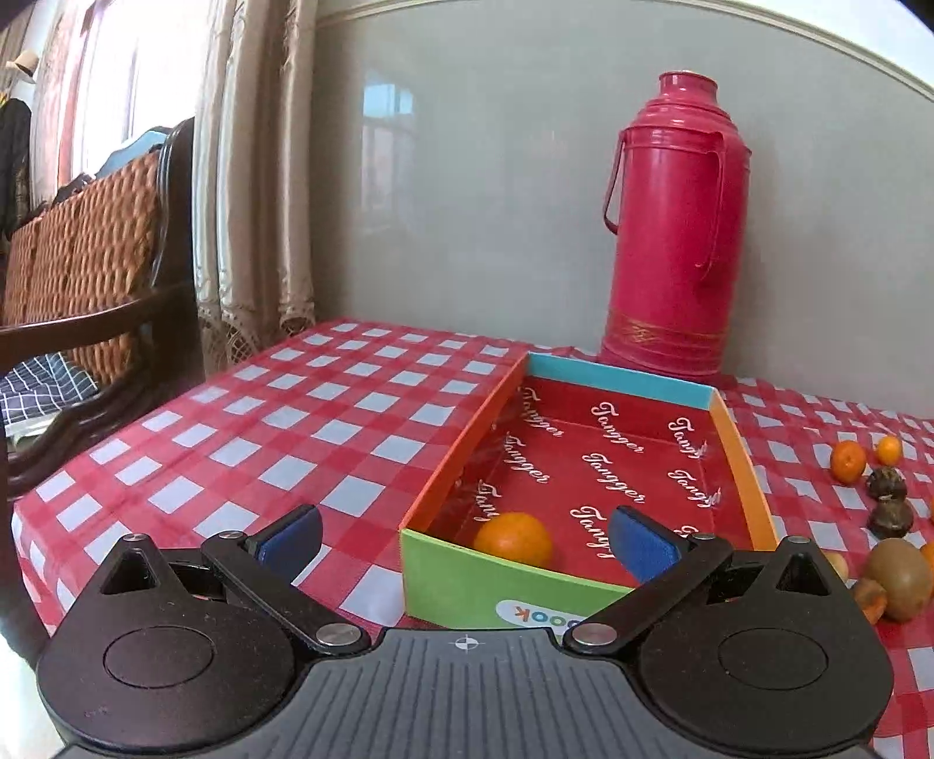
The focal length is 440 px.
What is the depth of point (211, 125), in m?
0.47
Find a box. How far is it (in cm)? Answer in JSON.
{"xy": [569, 441], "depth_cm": 34.3}
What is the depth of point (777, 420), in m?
0.39
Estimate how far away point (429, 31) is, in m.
0.47
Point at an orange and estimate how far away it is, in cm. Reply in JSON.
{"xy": [513, 536], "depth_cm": 19.6}
